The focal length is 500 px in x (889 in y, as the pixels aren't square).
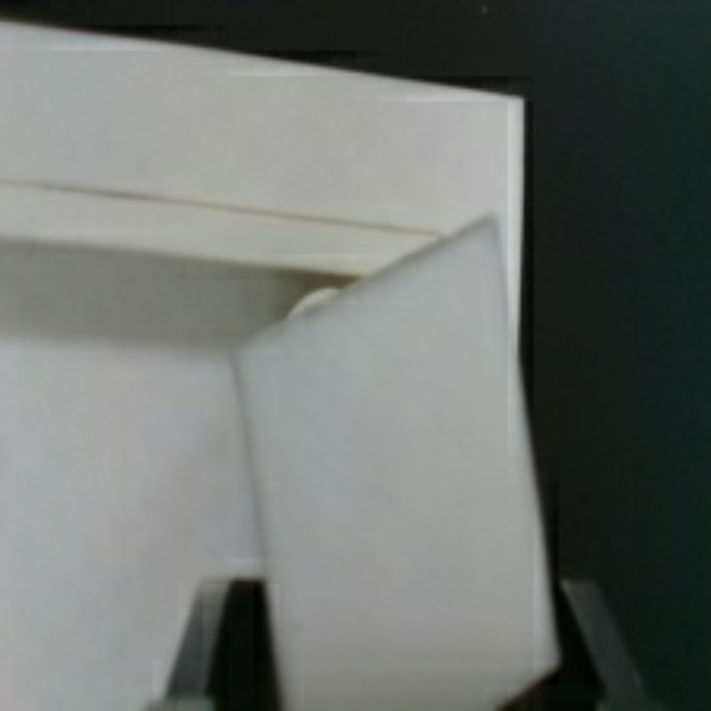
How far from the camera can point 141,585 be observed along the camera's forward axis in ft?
0.482

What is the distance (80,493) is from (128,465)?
1.4cm

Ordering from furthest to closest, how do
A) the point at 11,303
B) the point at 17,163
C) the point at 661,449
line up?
the point at 661,449, the point at 11,303, the point at 17,163

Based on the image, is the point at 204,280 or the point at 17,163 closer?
the point at 17,163

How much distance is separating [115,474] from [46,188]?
0.165ft

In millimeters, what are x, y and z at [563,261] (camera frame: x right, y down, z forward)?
(64, -16, 158)

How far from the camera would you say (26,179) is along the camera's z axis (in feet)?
0.381

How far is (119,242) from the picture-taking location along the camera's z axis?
118 millimetres

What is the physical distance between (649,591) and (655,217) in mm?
68

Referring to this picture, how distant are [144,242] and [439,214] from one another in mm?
71

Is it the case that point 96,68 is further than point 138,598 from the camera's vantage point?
No

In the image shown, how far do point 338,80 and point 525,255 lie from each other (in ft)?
0.228

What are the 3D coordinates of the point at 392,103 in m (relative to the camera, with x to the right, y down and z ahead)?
(0.008, -0.034, 0.123)

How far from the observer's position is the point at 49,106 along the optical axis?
116 mm

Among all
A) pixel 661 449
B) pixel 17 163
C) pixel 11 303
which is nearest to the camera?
pixel 17 163

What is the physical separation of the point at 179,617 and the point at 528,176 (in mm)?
130

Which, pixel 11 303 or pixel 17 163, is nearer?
pixel 17 163

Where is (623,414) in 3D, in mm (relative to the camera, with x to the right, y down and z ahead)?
(84, 12, 161)

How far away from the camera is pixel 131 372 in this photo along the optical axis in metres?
0.145

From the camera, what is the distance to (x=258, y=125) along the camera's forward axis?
0.120 metres

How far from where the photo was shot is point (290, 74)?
12.1 cm

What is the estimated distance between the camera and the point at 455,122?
12.5cm

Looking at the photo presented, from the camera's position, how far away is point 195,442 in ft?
0.484
